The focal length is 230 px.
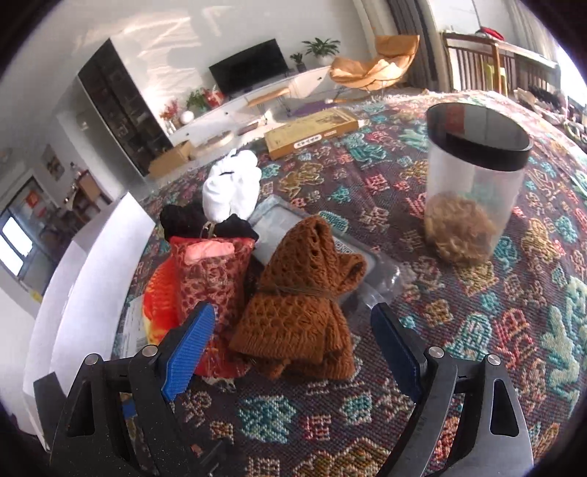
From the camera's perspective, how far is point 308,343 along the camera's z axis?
11.6cm

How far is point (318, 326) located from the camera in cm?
12.1

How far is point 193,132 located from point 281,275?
3.058 m

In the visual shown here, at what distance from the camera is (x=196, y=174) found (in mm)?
495

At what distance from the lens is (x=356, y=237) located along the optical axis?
0.216 m

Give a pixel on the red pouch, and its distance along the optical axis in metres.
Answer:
[212, 271], 0.180 metres

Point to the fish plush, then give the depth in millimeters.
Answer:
(159, 300), 202 millimeters

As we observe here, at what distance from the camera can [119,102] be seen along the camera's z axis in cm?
199.7

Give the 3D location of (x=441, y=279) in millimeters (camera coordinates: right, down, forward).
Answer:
(125, 30, 155)

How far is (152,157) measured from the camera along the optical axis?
8.882ft

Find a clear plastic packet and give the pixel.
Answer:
[275,221]

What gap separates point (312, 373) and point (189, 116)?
3171mm

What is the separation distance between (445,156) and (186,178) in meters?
0.549

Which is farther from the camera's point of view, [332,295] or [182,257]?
[182,257]

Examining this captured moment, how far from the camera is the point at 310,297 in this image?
131 mm

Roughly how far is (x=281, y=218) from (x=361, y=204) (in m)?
0.093

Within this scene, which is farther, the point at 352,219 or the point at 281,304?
the point at 352,219

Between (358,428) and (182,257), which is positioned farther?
(182,257)

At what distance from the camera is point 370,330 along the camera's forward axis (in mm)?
155

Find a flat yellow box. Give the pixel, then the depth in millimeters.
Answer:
(312, 133), 371 millimeters

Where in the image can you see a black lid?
(483,135)

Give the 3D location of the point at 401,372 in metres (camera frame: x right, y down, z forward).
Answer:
(0.043, 0.051, 0.070)

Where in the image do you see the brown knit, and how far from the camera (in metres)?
[297, 312], 0.126 metres
